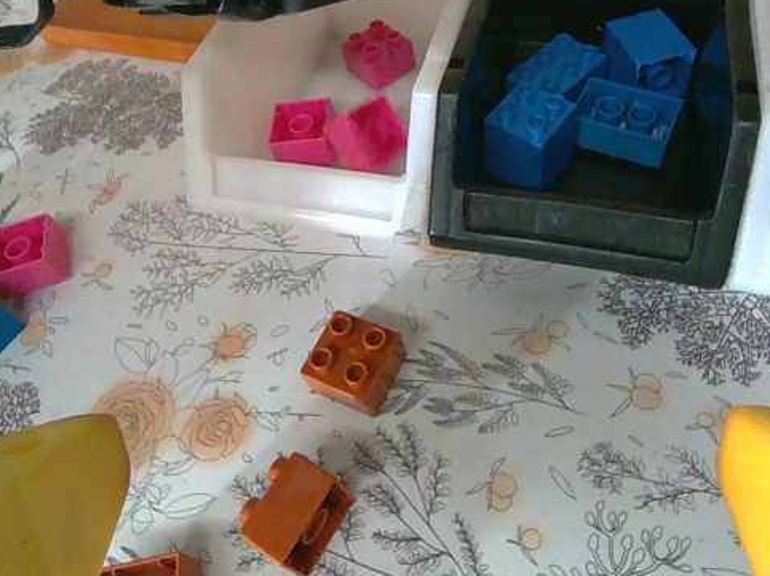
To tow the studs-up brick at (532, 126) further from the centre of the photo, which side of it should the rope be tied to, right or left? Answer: right
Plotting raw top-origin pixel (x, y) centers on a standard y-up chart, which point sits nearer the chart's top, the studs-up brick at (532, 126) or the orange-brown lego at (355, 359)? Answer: the orange-brown lego
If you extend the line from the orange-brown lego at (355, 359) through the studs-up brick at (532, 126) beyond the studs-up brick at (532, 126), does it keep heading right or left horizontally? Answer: right
